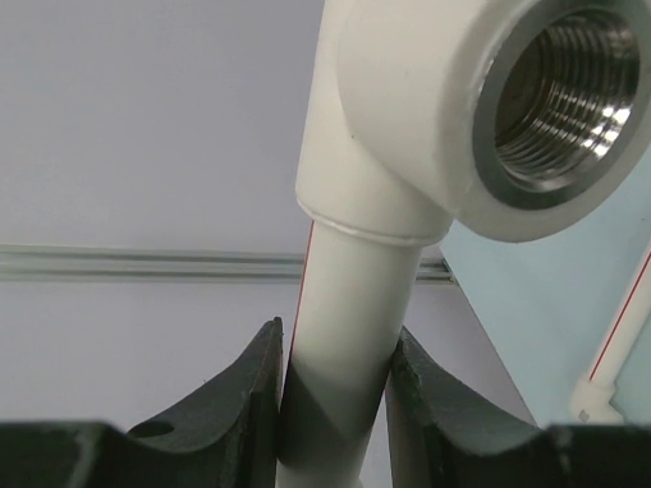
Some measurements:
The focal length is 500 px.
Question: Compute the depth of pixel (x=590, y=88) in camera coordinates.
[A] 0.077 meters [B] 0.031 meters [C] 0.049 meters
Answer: A

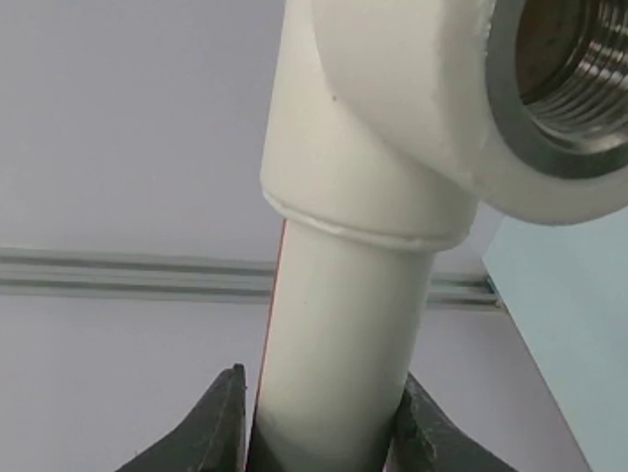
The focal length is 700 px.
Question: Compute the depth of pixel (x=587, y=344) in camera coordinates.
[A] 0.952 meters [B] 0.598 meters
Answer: B

